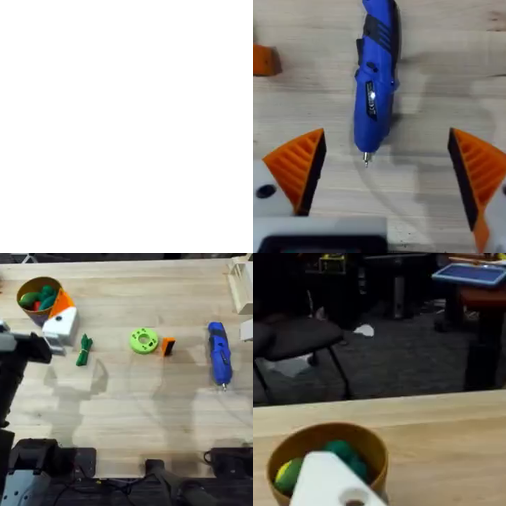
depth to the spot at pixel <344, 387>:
2.36 meters.
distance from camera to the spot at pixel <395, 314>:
3.42 meters.
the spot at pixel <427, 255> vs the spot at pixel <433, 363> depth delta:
0.59 meters.
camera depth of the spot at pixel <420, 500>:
0.50 meters.
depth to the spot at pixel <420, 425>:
0.64 meters.
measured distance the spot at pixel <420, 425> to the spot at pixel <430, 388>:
1.75 meters.
